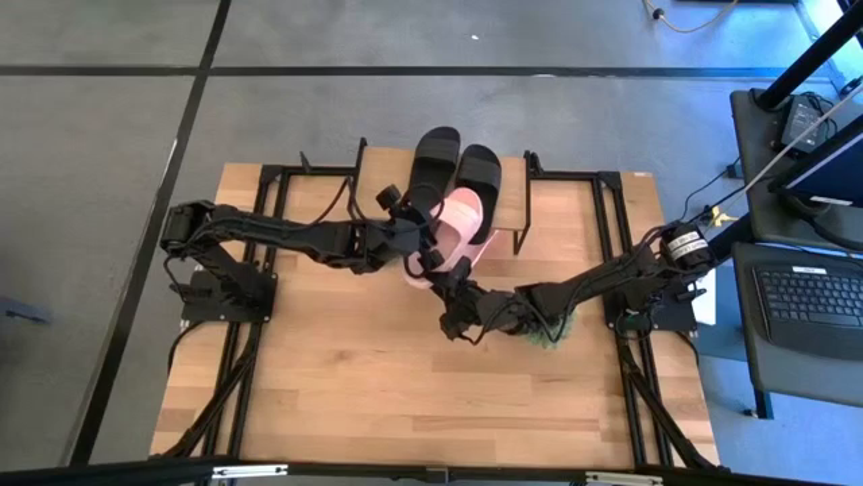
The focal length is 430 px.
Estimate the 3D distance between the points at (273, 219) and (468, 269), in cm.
34.2
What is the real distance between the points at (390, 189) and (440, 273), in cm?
19.0
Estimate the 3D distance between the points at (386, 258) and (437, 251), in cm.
13.6
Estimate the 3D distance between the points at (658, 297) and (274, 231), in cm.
76.0
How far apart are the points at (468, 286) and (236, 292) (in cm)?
48.7
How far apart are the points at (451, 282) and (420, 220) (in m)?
0.12
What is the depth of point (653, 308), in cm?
90.7
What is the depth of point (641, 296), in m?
0.90
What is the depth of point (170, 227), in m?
0.68
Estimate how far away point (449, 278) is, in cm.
75.6
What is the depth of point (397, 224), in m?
0.71
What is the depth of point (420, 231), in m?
0.78
